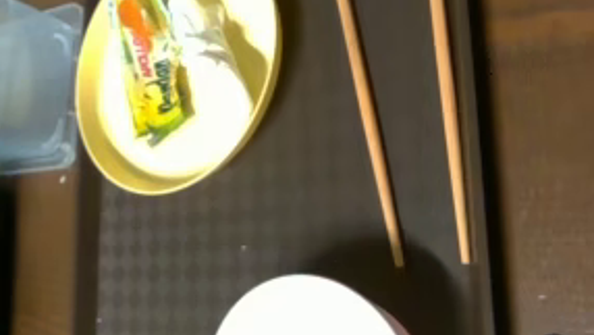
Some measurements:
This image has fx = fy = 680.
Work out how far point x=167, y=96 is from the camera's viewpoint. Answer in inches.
18.2 inches
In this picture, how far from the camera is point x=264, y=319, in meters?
0.359 meters
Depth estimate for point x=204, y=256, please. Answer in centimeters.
43.4 centimeters
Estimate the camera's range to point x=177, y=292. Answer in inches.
17.4 inches
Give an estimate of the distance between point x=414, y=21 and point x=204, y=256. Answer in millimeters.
193 millimeters
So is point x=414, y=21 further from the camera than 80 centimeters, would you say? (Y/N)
N
